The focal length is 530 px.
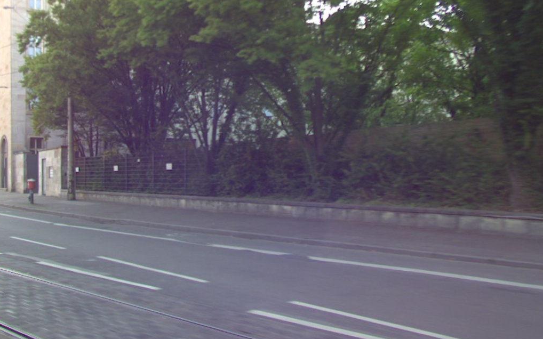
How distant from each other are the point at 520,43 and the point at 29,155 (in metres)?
37.3

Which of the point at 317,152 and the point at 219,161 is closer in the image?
the point at 317,152

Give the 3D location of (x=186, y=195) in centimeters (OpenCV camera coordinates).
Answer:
(-353, 105, 2196)

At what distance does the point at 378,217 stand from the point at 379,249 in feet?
10.9

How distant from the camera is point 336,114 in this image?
18593 mm

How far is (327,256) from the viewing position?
11391 mm

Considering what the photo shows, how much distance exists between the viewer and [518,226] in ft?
42.8

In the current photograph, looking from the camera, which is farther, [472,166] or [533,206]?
[472,166]

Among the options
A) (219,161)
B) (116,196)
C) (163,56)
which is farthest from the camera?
(116,196)

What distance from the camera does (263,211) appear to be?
59.7 ft

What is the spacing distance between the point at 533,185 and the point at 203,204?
1081cm

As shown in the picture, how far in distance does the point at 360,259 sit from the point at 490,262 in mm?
2207

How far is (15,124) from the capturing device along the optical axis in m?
40.1

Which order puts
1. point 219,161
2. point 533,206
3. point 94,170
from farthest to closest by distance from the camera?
point 94,170, point 219,161, point 533,206

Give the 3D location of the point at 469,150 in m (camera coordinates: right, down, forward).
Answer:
(4.86, -0.47, 14.52)

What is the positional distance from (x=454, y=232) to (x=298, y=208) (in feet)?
15.6

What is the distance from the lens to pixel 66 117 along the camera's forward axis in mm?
28843

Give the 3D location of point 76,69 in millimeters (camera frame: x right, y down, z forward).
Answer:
(-7695, -3877, 20136)

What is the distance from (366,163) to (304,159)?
2766 mm

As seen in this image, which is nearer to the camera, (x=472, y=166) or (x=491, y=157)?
(x=472, y=166)

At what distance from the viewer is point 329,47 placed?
16531 mm

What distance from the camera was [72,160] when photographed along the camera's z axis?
27.7 metres

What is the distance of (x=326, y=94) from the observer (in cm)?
1739
